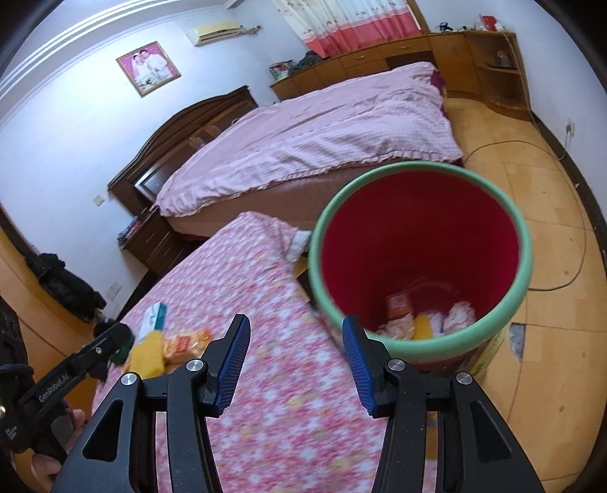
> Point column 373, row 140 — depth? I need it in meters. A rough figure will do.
about 0.56 meters
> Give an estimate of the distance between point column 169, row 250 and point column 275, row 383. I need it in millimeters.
about 1869 millimeters
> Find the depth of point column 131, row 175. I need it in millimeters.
about 1629 millimeters
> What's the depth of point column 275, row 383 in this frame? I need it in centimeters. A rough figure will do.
about 19 centimeters
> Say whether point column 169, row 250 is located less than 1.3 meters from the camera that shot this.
no
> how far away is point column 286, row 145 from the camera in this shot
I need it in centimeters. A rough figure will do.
about 85 centimeters
